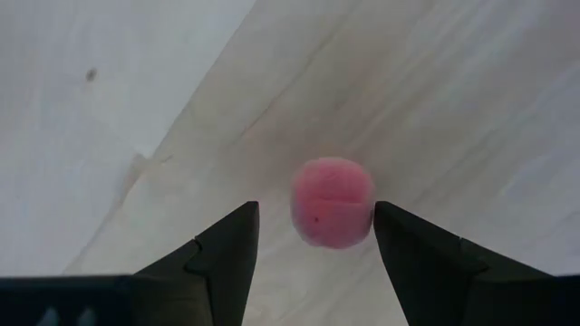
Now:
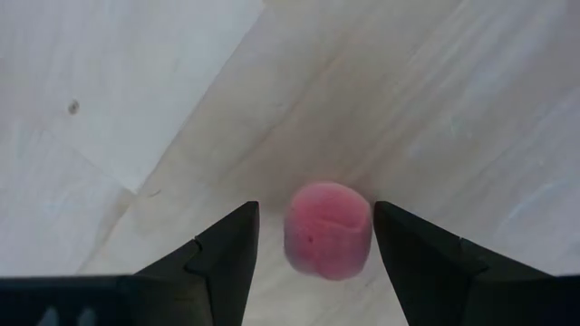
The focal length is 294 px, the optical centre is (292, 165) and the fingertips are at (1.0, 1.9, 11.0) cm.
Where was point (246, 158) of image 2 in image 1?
[252, 127]
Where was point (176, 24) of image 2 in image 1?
out of view
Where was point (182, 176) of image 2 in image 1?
[192, 143]
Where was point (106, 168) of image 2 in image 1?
[121, 136]
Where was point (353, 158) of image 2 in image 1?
[354, 130]
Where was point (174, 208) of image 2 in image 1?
[185, 174]
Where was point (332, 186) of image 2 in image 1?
[334, 162]
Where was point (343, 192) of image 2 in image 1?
[344, 168]
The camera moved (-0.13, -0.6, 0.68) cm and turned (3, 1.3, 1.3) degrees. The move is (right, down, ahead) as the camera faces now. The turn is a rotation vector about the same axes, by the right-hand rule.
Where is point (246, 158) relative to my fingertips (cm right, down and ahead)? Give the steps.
In image 1: (252, 127)
Lens distortion: small
Without the rotation = (252, 127) rotated by (-3, -1.3, -1.3) degrees = (245, 143)
Parallax in y = 143 - 158 = -15 px
Pixels from centre = 143 - 165 = -22 px
Depth = (focal length * move down - pixels from centre * move ahead) / parallax = (294 * (-0.6) - (-22) * 0.68) / (-15) = (-176.4 - (-14.96)) / (-15) = -161.44 / (-15) = 10.8 cm
Right of the camera = (x - centre x) * depth / focal length = (246 - 292) * 10.8 / 294 = -1.7 cm
Down from the camera = (y - centre y) * depth / focal length = (158 - 165) * 10.8 / 294 = -0.3 cm
From the fingertips = (right, down, depth) - fingertips = (-1.7, -0.3, 10.8) - (1.0, 1.9, 11.0) = (-2.7, -2.2, -0.2) cm
Between the fingers? no
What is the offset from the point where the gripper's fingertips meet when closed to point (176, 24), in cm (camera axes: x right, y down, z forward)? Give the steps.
In image 1: out of view, so can't triangulate
Depth by eye: about 9.9 cm
Right of the camera = (x - centre x) * depth / focal length = (176 - 292) * 9.9 / 294 = -3.9 cm
Down from the camera = (y - centre y) * depth / focal length = (24 - 165) * 9.9 / 294 = -4.7 cm
From the fingertips = (right, down, depth) - fingertips = (-3.9, -4.7, 9.9) - (1.0, 1.9, 11.0) = (-4.9, -6.6, -1.1) cm
Between the fingers? no
